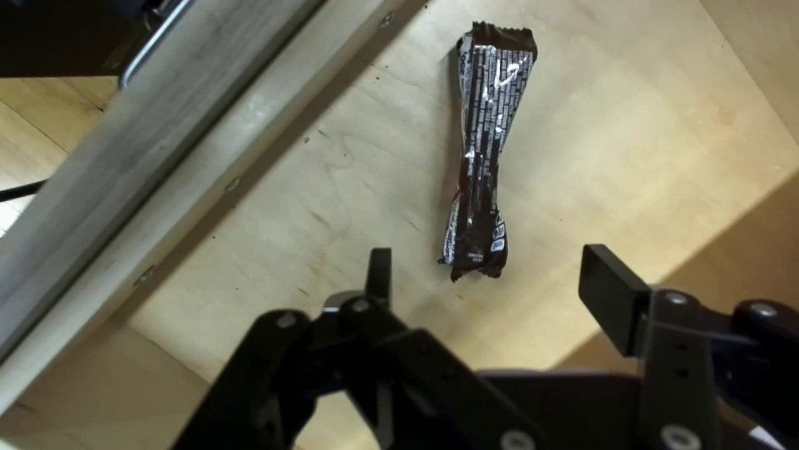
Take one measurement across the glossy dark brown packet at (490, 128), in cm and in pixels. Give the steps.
Physical size ≈ 11.8 cm
Edges: (479, 271), (499, 28)
Apparent size = √((499 − 479)² + (271 − 28)²) = 244 px
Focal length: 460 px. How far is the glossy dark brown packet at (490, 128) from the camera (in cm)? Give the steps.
Distance = focal length × physical size ÷ apparent size = 460 × 11.8 ÷ 244 = 22.2 cm
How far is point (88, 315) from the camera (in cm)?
16.4
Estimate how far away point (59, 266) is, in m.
0.140
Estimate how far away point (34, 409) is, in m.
0.197
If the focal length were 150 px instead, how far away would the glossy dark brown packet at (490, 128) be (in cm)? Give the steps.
Distance = focal length × physical size ÷ apparent size = 150 × 11.8 ÷ 244 = 7.3 cm
